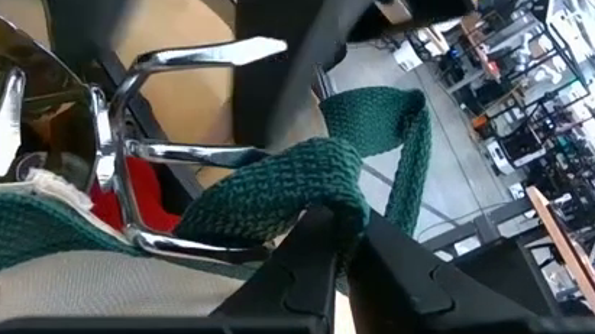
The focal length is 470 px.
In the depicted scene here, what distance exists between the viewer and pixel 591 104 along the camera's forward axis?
16.030ft

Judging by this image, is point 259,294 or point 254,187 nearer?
point 259,294

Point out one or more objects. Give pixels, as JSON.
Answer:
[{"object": "metal fork", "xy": [193, 60]}]

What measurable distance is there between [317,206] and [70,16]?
59 mm

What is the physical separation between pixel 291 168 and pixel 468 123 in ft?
18.807

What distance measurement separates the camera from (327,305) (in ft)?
0.209

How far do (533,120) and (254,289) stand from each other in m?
5.623

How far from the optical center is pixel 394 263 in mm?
74

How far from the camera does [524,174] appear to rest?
4.986m

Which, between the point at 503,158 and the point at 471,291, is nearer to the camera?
the point at 471,291

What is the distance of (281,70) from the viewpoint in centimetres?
11.2

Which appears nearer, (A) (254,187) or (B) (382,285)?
(B) (382,285)

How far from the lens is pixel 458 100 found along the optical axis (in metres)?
5.539

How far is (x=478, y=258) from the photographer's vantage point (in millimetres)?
2236

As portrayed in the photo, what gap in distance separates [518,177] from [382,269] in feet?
18.029

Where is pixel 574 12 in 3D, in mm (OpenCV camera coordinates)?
(2996, -1681, 5000)

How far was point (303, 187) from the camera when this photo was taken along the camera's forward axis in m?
0.097

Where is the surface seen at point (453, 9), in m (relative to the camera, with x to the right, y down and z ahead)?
(0.057, -0.058, 0.169)
